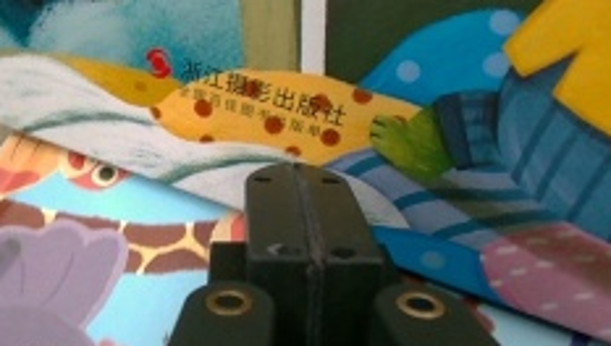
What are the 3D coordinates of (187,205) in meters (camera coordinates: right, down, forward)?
(-0.025, 0.007, 0.117)

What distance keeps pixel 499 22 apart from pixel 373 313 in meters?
0.058

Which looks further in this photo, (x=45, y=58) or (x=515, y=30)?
(x=45, y=58)

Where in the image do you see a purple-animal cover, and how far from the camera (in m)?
(6,287), 0.109 m

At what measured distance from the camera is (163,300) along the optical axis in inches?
4.26

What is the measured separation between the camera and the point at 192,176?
11.8 centimetres

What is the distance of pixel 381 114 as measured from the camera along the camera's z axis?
0.110 m

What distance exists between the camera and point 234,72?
112 mm

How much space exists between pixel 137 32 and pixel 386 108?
5.2 centimetres

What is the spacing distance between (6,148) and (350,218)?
0.086m

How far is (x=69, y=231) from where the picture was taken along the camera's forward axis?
114mm

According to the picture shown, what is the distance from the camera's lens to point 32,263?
0.111 meters

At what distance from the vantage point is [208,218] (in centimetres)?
11.6

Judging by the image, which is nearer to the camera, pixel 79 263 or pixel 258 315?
pixel 258 315

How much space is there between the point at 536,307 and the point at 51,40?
0.370 ft

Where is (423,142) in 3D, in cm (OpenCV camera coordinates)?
(2.2, -0.6, 11.0)

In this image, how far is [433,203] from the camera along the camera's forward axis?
11.3cm

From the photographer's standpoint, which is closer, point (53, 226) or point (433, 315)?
point (433, 315)
